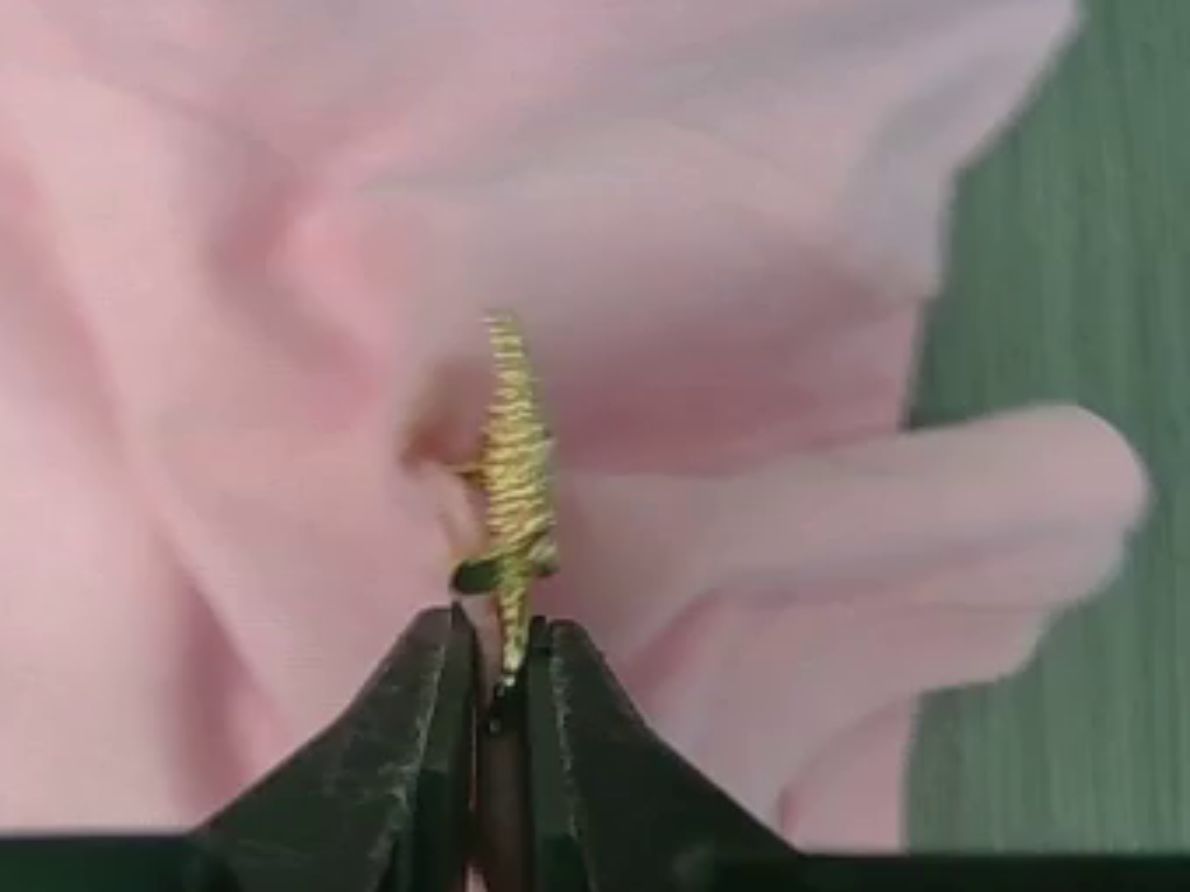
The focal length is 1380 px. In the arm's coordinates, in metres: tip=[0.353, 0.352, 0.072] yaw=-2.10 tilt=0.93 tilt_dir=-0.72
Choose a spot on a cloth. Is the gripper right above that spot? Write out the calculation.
Cloth: pixel (1, 106)
Spot straight below the gripper: (497, 653)
Offset right in the image ≈ -0.059 m
Offset up in the image ≈ 0.071 m
Image right, in the arm's axes = (cos(yaw), sin(yaw)) = (cos(-2.10), sin(-2.10)) = (-0.505, -0.863)
Image up, in the arm's axes = (-sin(yaw), cos(yaw)) = (0.863, -0.505)
Move = offset right × image right + offset up × image up = -0.059 × (-0.505, -0.863) + 0.071 × (0.863, -0.505) = (0.091, 0.015) m
New position = tip + move = (0.353, 0.352) + (0.091, 0.015) = (0.444, 0.367) m
Distance to move = √(0.091² + 0.015²) = 0.092 m
Lined up (within 0.02 m)? 0.092 ≥ 0.02, so no
